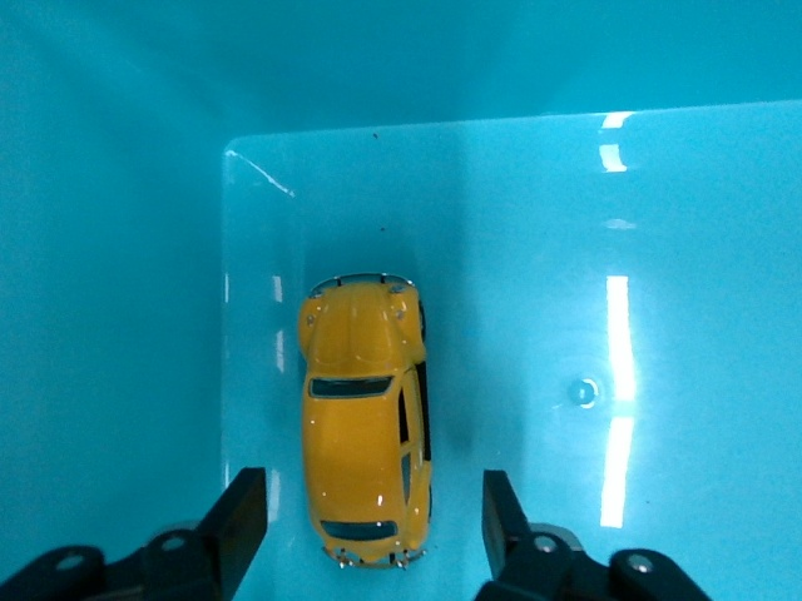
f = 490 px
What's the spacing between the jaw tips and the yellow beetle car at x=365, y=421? Close to 2.5 cm.
